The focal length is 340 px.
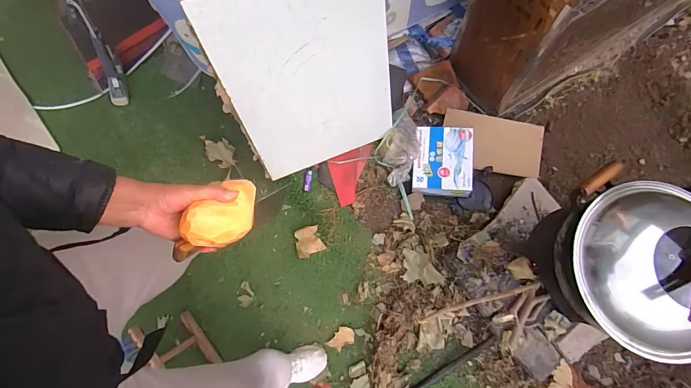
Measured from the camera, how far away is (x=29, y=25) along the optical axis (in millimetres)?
1453

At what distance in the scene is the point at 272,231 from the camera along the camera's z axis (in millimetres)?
1248

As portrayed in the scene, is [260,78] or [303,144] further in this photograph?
[303,144]

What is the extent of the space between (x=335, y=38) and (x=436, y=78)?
1.867ft

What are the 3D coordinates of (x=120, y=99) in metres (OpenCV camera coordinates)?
(-0.870, -0.366, 1.323)

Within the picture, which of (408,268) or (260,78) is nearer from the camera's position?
(260,78)

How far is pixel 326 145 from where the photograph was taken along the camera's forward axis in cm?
115.4

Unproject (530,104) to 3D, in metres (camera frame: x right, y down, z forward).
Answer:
(0.712, -0.343, 1.313)

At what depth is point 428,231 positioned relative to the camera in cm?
120.5

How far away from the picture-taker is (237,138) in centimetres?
133.8

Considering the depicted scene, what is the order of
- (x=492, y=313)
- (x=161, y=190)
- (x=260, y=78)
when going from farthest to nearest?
1. (x=492, y=313)
2. (x=260, y=78)
3. (x=161, y=190)

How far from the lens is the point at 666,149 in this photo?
129.9cm

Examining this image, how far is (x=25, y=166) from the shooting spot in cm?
38.9

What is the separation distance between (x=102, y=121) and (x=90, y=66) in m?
0.24

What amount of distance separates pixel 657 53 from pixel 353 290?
1490 mm

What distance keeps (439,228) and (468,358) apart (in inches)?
17.18

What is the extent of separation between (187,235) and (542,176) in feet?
4.20

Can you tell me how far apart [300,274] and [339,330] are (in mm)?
235

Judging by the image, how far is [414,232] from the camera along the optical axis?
1203mm

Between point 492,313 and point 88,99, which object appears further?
point 88,99

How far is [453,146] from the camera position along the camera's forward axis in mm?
1190

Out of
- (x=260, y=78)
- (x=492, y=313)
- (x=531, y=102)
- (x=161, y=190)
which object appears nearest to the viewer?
(x=161, y=190)

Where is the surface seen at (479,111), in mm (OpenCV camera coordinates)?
(522, -323, 1330)
